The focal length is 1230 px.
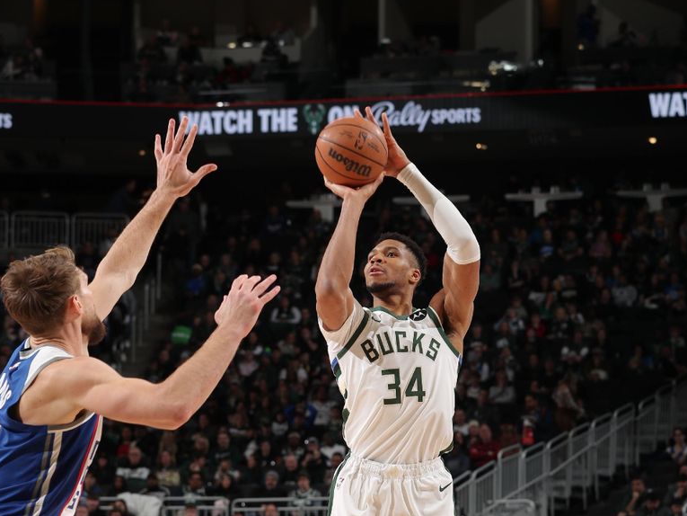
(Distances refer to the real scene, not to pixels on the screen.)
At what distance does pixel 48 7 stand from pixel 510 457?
778 inches

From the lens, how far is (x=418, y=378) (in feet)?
20.7

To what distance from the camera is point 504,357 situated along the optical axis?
63.7 feet

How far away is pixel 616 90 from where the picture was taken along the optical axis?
2239 cm

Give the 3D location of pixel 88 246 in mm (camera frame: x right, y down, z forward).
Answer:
(-4732, -208, 22791)

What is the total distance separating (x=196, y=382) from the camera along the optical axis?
403 centimetres

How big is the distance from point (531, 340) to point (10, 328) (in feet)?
28.7

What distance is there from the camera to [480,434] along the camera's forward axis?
57.4 feet

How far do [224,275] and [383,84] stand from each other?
4662 mm

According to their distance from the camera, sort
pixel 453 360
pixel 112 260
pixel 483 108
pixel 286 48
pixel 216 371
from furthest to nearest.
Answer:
pixel 286 48
pixel 483 108
pixel 453 360
pixel 112 260
pixel 216 371

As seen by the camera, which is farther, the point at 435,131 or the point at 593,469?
the point at 435,131

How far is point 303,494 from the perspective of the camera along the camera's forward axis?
1638cm

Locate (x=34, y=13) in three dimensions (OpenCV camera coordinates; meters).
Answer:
(-7.73, -6.10, 30.73)

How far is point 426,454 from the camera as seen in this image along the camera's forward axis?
20.7 ft

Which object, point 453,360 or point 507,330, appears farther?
point 507,330

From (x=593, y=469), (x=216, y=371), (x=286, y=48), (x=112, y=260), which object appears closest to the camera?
(x=216, y=371)

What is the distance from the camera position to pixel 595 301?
20.7 metres

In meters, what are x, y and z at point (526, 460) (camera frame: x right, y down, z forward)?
(2.55, 2.82, 17.14)

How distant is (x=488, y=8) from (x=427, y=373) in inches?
923

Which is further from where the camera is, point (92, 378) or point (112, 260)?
point (112, 260)

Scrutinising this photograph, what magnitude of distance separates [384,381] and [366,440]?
0.32m

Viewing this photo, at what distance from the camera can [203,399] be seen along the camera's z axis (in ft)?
13.3

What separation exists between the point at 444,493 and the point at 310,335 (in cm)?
1456
